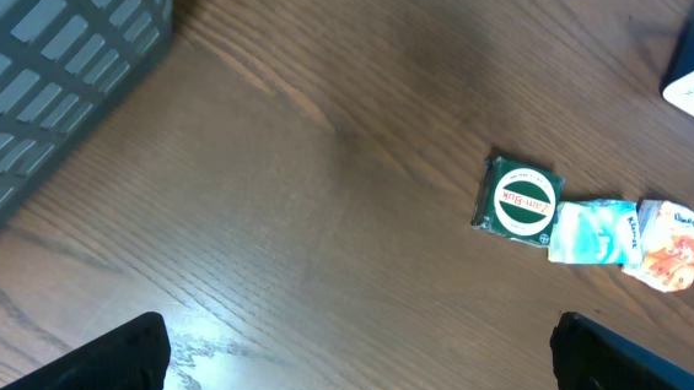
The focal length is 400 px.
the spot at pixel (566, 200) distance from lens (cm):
36.1
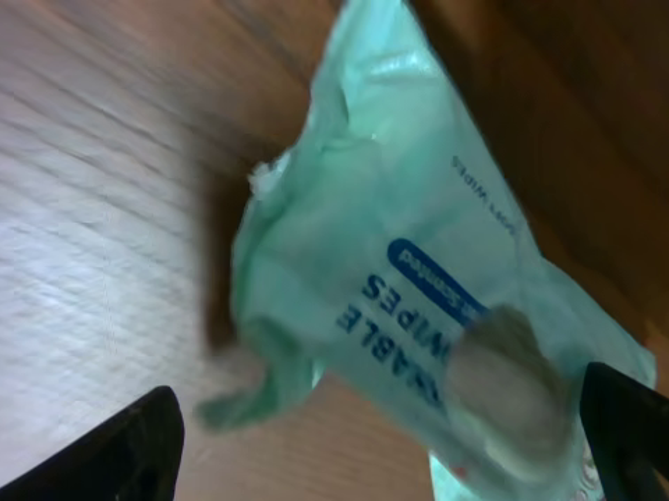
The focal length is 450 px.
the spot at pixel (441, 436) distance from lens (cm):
9.3
